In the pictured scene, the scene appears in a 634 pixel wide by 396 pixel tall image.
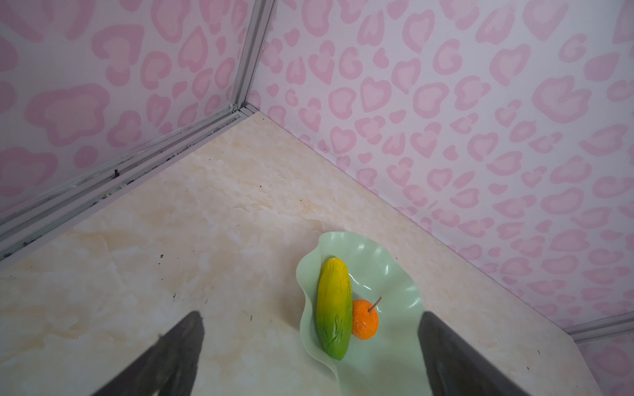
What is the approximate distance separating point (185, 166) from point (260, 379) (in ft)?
1.043

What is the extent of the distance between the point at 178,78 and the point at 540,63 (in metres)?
0.673

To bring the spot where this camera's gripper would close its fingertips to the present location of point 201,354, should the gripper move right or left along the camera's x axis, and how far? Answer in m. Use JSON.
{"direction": "left", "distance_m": 0.118}

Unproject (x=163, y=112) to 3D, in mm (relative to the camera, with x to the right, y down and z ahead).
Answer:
(-277, -151, 420)

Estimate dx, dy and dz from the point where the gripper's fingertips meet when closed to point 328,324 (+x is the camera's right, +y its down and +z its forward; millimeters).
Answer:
(25, 107, 200)

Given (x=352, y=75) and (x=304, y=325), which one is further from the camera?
(x=352, y=75)

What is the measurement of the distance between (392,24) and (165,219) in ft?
1.753

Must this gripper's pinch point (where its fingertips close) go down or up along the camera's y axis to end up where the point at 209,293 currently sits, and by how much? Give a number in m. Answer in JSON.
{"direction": "down", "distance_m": 0.064}

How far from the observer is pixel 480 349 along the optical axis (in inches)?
17.75

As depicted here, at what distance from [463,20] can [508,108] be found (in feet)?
0.629

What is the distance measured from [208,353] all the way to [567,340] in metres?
0.971

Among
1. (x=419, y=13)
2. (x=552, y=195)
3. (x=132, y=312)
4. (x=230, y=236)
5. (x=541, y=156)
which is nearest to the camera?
(x=132, y=312)

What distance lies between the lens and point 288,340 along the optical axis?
0.962ft

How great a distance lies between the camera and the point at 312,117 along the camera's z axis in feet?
1.976

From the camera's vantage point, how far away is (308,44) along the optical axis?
0.516 meters

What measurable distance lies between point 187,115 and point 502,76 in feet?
2.154

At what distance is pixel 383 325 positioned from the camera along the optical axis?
0.363m

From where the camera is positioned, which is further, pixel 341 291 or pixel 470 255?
pixel 470 255

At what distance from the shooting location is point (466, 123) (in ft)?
1.639

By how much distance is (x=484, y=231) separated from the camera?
617 mm

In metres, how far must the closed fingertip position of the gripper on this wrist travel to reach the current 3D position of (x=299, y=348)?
0.242

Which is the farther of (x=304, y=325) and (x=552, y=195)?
(x=552, y=195)

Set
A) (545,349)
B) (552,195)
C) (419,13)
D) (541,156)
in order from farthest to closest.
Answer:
(545,349), (552,195), (541,156), (419,13)

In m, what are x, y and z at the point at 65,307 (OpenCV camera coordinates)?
(-0.239, 0.101, 0.217)

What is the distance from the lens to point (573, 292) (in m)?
0.627

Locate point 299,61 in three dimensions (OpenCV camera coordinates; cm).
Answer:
(-2.7, -31.0, 54.1)

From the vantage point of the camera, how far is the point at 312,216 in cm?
45.5
